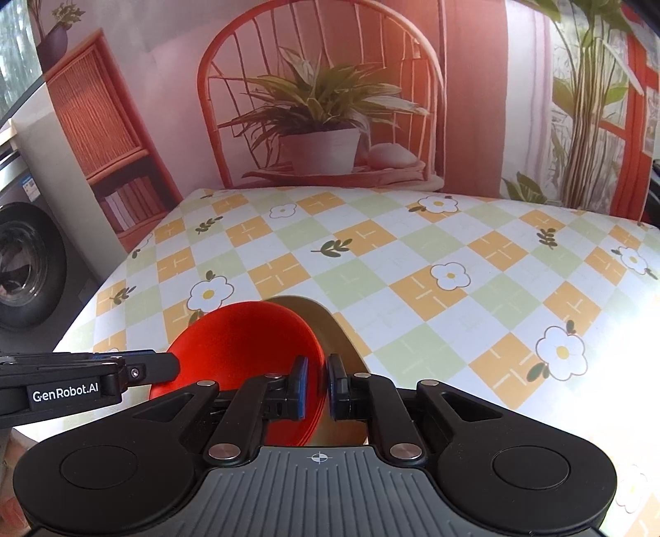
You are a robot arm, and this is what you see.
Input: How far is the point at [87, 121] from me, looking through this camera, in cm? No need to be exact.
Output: 43
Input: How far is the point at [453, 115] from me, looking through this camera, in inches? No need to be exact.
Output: 16
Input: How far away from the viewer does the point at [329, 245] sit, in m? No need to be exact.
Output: 0.36
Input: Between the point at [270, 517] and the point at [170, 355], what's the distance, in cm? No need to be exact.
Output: 15
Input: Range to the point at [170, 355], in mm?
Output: 170
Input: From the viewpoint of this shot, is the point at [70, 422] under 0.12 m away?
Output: No
